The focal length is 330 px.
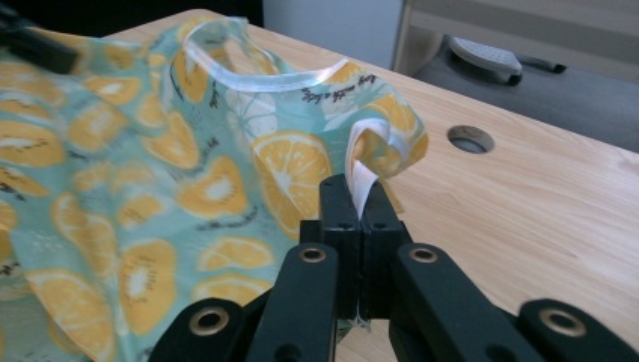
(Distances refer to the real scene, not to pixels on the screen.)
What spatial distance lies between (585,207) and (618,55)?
3.558 feet

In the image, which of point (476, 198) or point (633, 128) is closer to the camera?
point (476, 198)

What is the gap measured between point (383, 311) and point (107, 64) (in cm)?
30.6

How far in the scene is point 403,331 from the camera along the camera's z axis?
7.1 cm

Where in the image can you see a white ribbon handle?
(362, 162)

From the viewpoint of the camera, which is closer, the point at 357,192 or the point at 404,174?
the point at 357,192

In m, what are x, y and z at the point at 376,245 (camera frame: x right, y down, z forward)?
(0.014, 0.015, 0.078)

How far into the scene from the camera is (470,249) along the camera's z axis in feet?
0.821

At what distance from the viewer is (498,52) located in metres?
1.625

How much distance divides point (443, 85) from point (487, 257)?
59.57 inches

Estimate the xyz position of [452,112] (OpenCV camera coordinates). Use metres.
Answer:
(0.158, -0.080, 0.385)

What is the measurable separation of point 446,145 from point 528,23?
1.083 metres

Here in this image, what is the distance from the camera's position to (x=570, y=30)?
1049mm

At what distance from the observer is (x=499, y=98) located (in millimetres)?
1496

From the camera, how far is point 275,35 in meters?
0.533

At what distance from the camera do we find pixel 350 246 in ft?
0.263

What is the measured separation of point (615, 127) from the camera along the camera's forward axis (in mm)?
1350

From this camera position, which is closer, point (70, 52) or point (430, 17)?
point (70, 52)
